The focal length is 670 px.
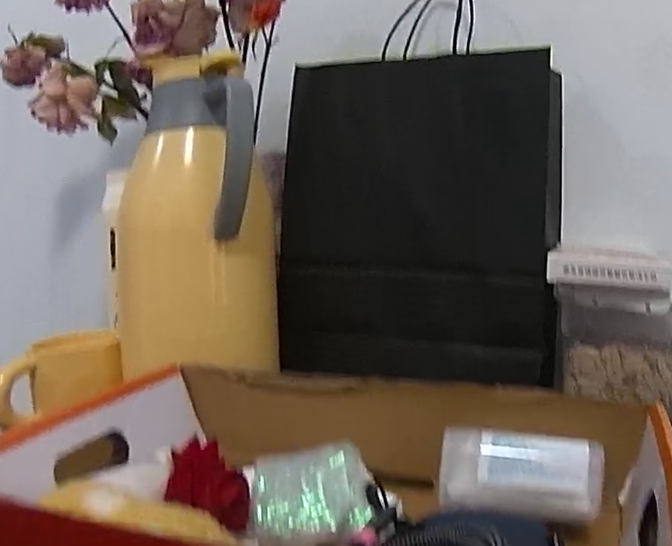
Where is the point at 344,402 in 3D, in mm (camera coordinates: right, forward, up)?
(5, 428, -84)

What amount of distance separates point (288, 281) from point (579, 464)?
1.290 feet

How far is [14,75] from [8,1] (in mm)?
393

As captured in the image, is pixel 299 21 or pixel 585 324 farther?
pixel 299 21

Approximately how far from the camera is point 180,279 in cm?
52.4

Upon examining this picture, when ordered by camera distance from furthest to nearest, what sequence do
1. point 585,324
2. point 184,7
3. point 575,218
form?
point 575,218, point 184,7, point 585,324

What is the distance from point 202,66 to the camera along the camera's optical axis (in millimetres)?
532

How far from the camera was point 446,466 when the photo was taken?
0.326 m

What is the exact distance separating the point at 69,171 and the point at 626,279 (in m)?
0.768

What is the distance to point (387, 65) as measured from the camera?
60.8cm

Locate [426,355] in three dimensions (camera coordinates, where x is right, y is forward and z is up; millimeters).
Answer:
(80, 591, -73)

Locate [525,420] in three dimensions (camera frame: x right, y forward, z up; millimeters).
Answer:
(113, 381, -87)

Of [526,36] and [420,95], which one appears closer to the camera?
[420,95]

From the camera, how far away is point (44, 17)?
0.934m

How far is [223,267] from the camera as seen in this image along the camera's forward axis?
0.527 meters

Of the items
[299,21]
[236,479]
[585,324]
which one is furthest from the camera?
[299,21]

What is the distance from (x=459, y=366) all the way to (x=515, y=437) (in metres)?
0.253

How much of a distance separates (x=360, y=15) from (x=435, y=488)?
534mm

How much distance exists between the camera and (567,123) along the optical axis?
636 millimetres

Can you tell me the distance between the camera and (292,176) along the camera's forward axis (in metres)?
0.651

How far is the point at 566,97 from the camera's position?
636 millimetres

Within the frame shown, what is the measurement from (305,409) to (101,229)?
22.64 inches

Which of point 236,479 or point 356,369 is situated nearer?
point 236,479
